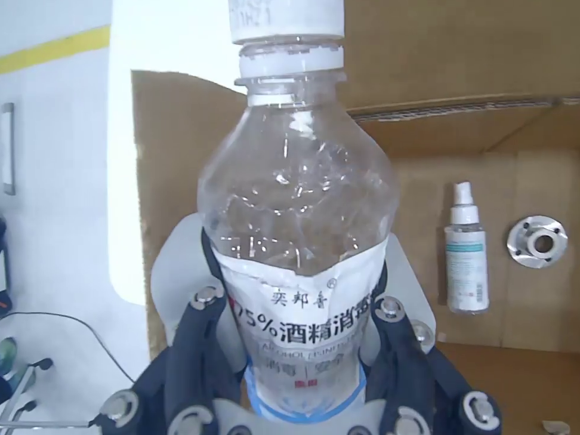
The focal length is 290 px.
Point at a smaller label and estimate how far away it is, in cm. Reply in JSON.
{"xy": [465, 254], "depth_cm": 28.4}
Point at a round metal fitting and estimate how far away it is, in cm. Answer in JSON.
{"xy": [536, 241], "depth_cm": 28.5}
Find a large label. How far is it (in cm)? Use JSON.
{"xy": [301, 328], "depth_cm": 9.2}
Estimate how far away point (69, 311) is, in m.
1.380
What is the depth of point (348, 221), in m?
0.082
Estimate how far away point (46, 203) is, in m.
1.361
